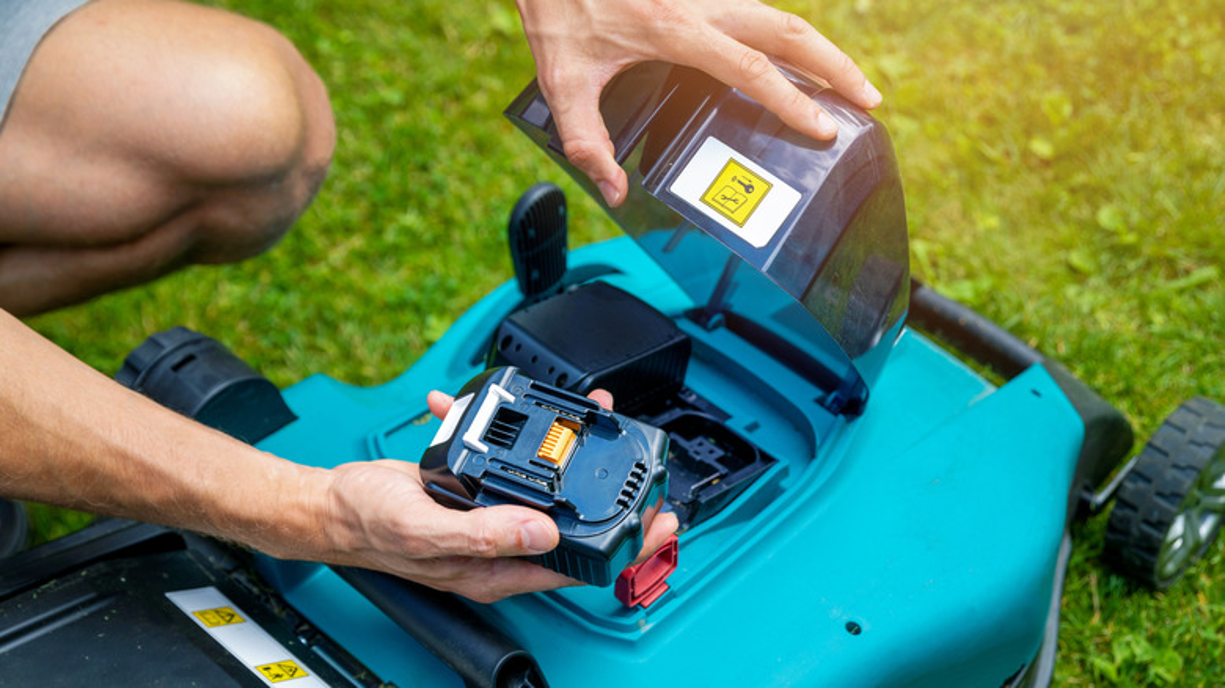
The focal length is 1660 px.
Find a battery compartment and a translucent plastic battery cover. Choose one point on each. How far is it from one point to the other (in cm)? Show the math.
Battery compartment: at (636, 385), depth ~ 88.9 cm
Translucent plastic battery cover: at (759, 211), depth ~ 81.5 cm
Offset in the image plane ~ 10.5 cm
Depth offset = 88.9 - 81.5 = 7.4 cm
Straight-line distance = sqrt(offset in the image plane**2 + depth offset**2) = sqrt(10.5**2 + 7.4**2) = 12.8 cm
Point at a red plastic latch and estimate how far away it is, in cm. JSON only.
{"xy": [647, 577], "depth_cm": 81.8}
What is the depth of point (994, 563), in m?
0.881
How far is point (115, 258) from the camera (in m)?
1.010
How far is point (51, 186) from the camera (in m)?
0.941
